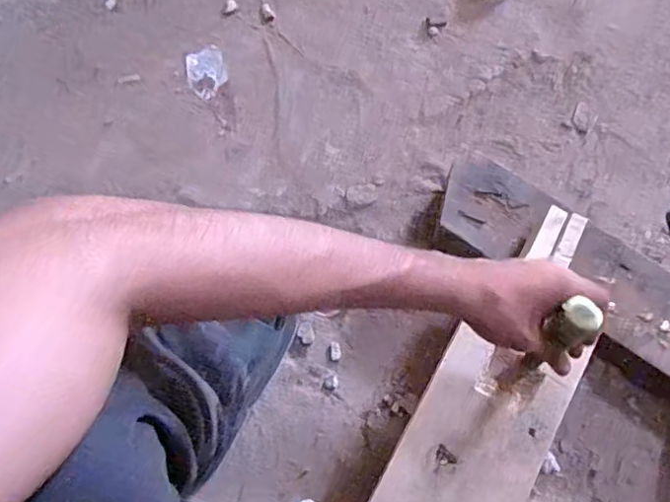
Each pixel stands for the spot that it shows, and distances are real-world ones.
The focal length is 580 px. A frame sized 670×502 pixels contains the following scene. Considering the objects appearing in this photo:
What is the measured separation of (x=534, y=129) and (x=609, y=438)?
43.2cm

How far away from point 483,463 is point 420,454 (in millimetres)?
65

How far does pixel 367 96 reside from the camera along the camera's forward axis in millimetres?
826

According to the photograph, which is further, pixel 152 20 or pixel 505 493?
pixel 152 20

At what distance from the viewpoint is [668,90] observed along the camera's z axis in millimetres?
829

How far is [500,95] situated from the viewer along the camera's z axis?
32.88 inches

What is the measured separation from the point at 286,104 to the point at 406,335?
0.37m

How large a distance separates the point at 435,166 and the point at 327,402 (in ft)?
1.17

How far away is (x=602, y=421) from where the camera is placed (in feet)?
2.25

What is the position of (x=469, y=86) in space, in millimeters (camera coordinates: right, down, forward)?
(198, -240, 840)

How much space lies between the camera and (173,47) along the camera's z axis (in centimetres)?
87.5

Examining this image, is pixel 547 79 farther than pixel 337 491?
Yes

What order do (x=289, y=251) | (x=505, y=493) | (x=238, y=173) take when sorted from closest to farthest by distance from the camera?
(x=289, y=251), (x=505, y=493), (x=238, y=173)

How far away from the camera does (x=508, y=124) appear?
32.38 inches

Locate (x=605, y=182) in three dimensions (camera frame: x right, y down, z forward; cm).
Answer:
(38.3, -9.6, 79.1)

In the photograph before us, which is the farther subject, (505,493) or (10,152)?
(10,152)

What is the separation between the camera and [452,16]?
866 mm

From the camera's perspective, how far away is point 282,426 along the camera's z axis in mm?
716

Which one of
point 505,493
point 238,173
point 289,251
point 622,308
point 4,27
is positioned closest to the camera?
point 289,251

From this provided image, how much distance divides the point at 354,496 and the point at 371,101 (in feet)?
1.73

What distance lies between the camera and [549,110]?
826 millimetres

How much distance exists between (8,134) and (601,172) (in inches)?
32.72

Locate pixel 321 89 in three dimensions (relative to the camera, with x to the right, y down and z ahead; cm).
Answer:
(-1.7, -22.9, 82.9)
